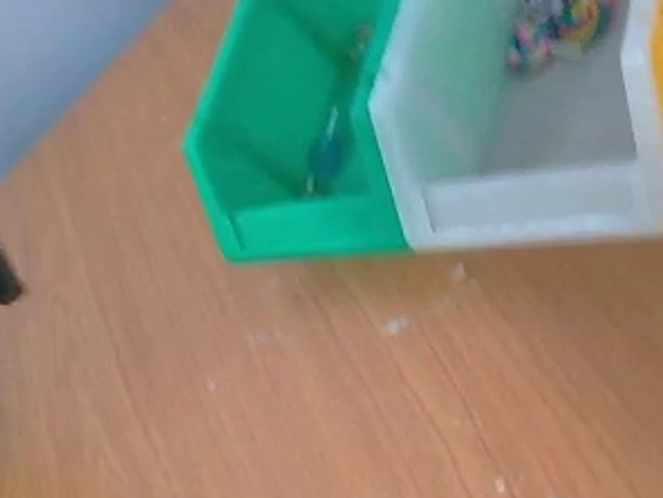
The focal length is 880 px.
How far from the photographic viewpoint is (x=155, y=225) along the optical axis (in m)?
0.59

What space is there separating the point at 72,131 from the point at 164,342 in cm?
28.6

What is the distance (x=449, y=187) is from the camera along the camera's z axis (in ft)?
1.22

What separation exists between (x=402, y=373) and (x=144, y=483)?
17.1 cm

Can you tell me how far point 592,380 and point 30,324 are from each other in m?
0.43

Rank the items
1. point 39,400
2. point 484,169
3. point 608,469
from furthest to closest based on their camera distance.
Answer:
1. point 39,400
2. point 484,169
3. point 608,469

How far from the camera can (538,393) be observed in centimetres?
35.2

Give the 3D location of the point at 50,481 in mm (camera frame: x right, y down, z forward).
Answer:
(-172, 142, 529)

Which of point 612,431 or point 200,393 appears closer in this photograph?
point 612,431

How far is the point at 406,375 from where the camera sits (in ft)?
1.31

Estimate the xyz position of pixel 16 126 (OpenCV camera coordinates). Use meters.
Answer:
(-0.285, -0.110, 0.810)

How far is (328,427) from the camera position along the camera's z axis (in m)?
0.41

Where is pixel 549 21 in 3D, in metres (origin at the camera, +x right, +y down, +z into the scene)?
(0.106, -0.110, 0.436)

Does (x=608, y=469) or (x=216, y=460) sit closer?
(x=608, y=469)

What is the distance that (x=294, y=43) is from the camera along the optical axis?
50.9 cm

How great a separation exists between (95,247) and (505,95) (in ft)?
1.05

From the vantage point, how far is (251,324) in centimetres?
48.2

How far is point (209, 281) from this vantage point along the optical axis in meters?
0.52

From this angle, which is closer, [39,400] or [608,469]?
[608,469]

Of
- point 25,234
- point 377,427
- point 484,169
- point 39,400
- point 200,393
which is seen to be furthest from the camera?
point 25,234

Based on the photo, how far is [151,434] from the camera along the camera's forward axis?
491 mm

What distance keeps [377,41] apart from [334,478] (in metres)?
0.20
